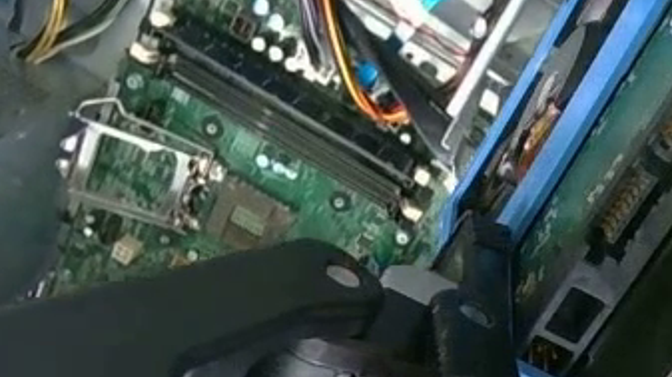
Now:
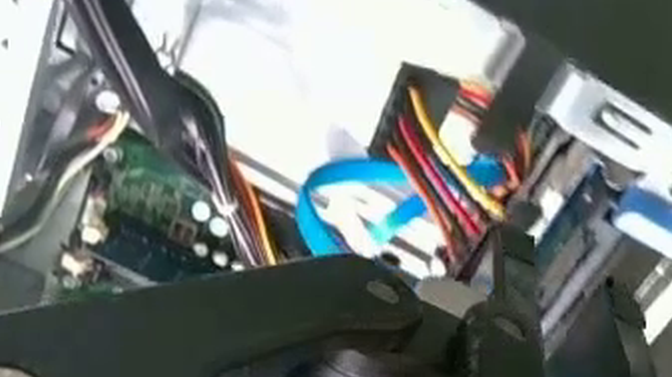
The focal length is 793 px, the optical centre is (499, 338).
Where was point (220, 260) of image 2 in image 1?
[275, 55]
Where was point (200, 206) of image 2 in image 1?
[260, 2]
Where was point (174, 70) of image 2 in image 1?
out of view
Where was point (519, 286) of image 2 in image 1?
moved
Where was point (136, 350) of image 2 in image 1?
on the gripper
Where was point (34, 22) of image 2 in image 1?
out of view
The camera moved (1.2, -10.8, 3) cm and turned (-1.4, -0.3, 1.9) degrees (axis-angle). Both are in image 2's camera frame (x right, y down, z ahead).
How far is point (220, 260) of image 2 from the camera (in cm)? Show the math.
Match in image 1: (275, 55)
Lens distortion: small
Corrected for the turn = (275, 55) rotated by (1.4, 0.3, -1.9) degrees = (268, 41)
Parallax in y = 41 − 260 = -219 px
Pixels from centre = 41 − 338 = -297 px
Depth = (focal length × move down − pixels from centre × move ahead) / parallax = (793 × (-10.8) − (-297) × 3) / (-219) = (-8564.4 − (-891)) / (-219) = -7673.4 / (-219) = 35.0 cm
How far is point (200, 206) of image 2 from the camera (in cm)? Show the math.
Match in image 1: (260, 2)
Lens distortion: small
Corrected for the turn = (260, 2) rotated by (1.4, 0.3, -1.9) degrees = (251, -12)
Parallax in y = -12 − 206 = -218 px
Pixels from centre = -12 − 338 = -350 px
Depth = (focal length × move down − pixels from centre × move ahead) / parallax = (793 × (-10.8) − (-350) × 3) / (-218) = (-8564.4 − (-1050)) / (-218) = -7514.4 / (-218) = 34.5 cm
